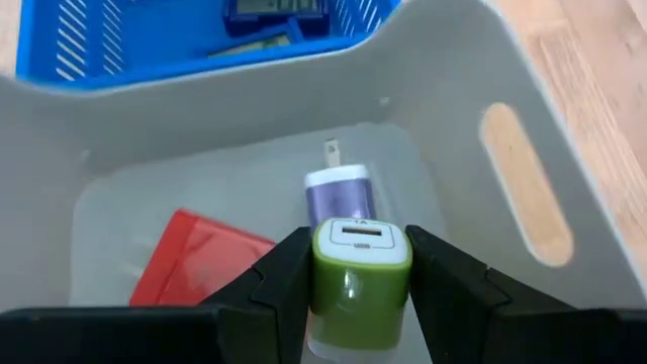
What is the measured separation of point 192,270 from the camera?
4.77 inches

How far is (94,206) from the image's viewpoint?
0.150 m

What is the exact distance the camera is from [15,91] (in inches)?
4.08

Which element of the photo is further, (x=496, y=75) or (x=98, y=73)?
(x=98, y=73)

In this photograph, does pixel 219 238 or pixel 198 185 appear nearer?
pixel 219 238

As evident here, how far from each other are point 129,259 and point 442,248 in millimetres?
136

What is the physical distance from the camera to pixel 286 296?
6.5 cm

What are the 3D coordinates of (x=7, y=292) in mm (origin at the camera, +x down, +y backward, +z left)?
(37, -111, 109)

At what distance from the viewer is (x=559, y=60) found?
0.194 meters

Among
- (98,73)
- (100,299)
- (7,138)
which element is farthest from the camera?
(98,73)

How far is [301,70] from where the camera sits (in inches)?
5.10

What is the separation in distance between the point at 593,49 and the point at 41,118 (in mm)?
285

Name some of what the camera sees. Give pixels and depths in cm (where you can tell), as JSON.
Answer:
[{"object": "clear plastic tray", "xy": [526, 120]}, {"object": "green block", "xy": [360, 260], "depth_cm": 8.6}]

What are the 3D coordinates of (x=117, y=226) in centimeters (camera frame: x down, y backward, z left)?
(2.0, -15.2, 9.8)

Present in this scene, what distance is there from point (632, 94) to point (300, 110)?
0.194 metres

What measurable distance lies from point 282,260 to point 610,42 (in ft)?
0.806

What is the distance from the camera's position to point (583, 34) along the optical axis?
7.90 inches

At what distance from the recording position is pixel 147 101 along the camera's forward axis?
4.86 inches
